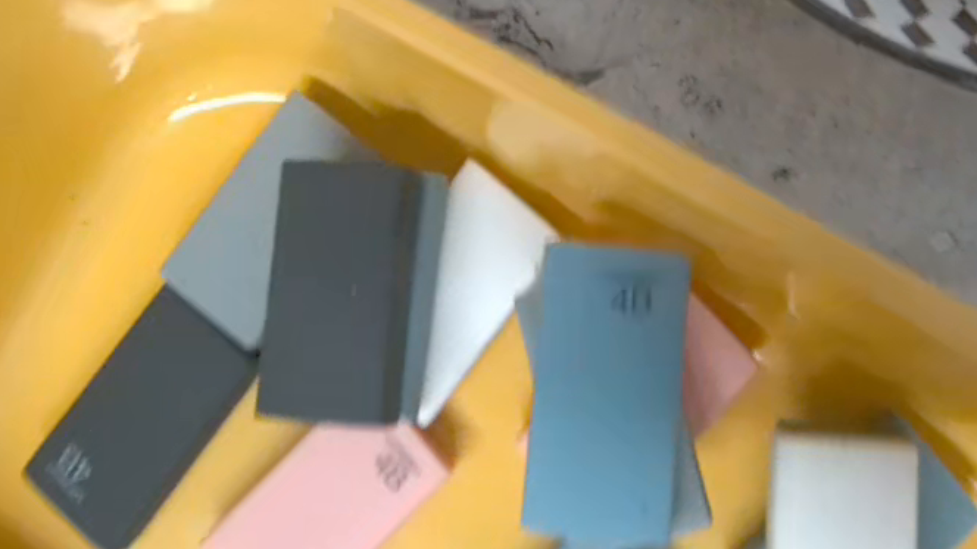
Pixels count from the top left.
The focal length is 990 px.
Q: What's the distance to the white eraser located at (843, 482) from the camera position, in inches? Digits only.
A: 6.8
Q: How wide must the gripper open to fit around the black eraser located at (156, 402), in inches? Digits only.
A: 1.0
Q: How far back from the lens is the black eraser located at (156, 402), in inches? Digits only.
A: 7.8
